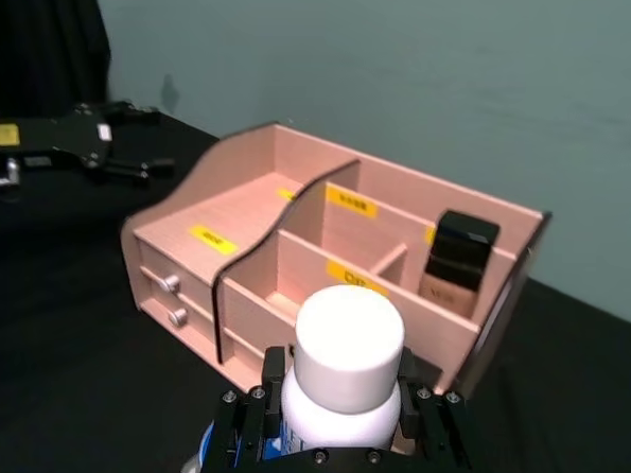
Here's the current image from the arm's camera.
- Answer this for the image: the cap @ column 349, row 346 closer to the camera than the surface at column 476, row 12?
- yes
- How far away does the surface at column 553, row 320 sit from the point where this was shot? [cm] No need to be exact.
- ~41 centimetres
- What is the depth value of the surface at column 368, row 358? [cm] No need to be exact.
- ~12 centimetres
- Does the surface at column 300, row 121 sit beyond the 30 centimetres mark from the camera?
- yes
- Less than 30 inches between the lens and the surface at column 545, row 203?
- yes
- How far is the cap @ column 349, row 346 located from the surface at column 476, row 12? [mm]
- ~419 millimetres
